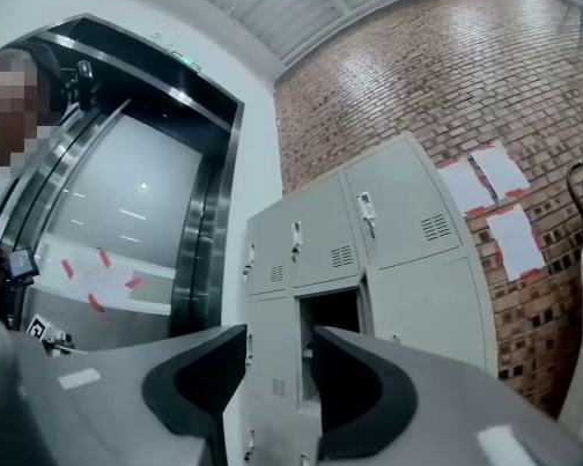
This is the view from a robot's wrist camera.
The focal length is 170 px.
Does pixel [170, 175] or pixel [163, 254] sit farther from the camera?

Pixel [170, 175]

Can you tell if pixel [163, 295] is more than 130 centimetres away from the camera? (Y/N)

N

Please compute the straight-line distance between pixel [432, 315] and pixel [429, 234]. Give it in cm. Say it as you would aloud.

Twenty-one centimetres

Estimate the true distance between pixel [163, 295] and pixel [170, 175]. Give it in cm. Say it as you would aloud.

Seventy-three centimetres

Find out if pixel [268, 146] is farther than 80 centimetres from the camera
(Y/N)

Y

Give me the range from the camera to pixel [432, 315]. Give it in cm. Say it as you would aloud.

Thirty-three centimetres

Quick one: pixel [429, 234] or pixel [150, 301], which is farther out from the camera?

Pixel [150, 301]

